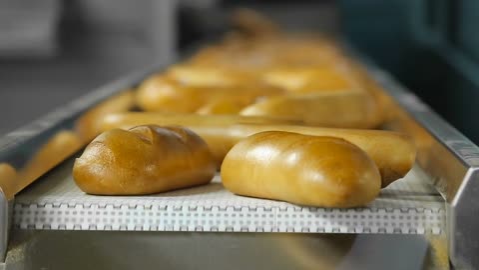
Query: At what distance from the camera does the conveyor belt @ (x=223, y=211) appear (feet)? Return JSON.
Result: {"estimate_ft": 5.9}
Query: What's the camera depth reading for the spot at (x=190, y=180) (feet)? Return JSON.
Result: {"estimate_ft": 6.3}
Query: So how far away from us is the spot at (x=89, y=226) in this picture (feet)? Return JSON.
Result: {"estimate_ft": 5.9}
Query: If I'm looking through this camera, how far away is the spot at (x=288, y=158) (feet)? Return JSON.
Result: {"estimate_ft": 5.9}
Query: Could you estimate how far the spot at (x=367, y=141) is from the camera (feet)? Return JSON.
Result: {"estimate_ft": 6.3}
